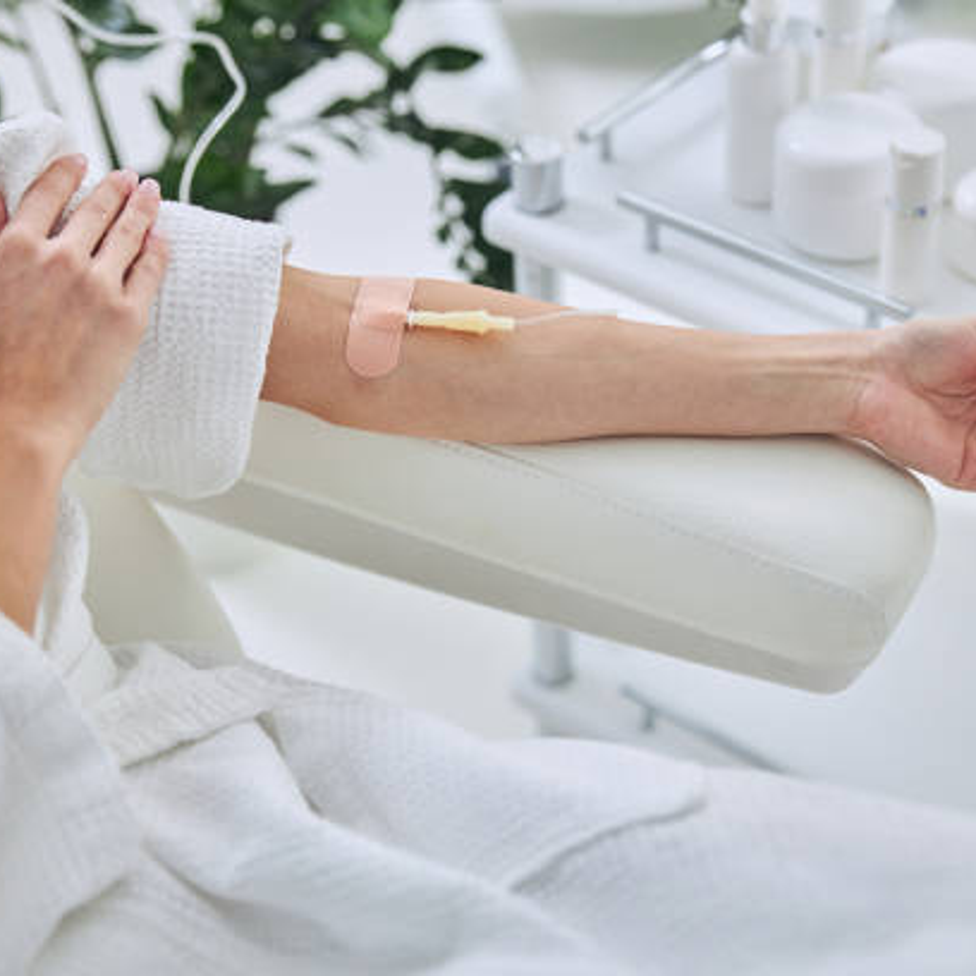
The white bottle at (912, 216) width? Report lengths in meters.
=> 0.03 m.
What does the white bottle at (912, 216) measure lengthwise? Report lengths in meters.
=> 0.10 m.
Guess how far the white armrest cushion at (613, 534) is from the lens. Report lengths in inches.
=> 52 in.
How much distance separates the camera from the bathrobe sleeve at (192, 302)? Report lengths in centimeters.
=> 131 cm.
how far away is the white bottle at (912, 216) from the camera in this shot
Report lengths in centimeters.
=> 141 cm.
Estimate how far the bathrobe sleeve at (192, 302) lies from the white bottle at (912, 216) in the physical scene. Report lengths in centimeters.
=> 42 cm.
